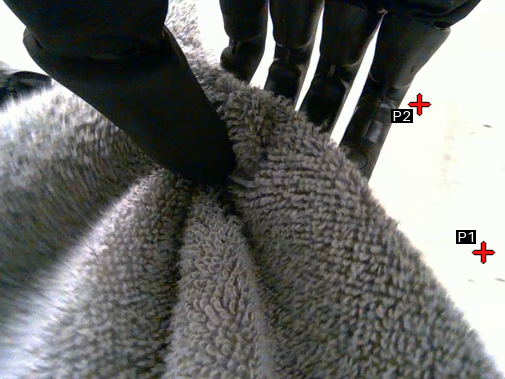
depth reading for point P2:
618 millimetres
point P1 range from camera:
527 millimetres
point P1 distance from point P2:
299 millimetres
